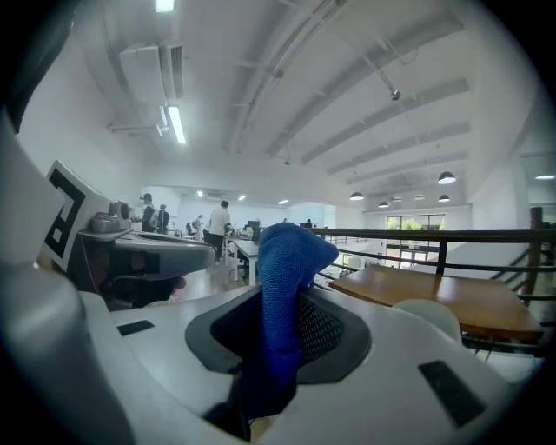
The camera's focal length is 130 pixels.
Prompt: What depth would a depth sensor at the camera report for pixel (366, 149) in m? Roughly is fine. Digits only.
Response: 3.4

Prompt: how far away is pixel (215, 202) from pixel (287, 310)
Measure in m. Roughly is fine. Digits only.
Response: 5.2

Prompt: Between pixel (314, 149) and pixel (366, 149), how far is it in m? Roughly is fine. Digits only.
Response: 1.7

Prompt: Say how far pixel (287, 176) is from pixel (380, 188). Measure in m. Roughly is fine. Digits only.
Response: 4.3

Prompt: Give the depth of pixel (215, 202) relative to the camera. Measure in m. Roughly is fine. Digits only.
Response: 4.6

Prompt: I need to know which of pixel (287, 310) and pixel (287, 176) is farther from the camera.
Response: pixel (287, 176)

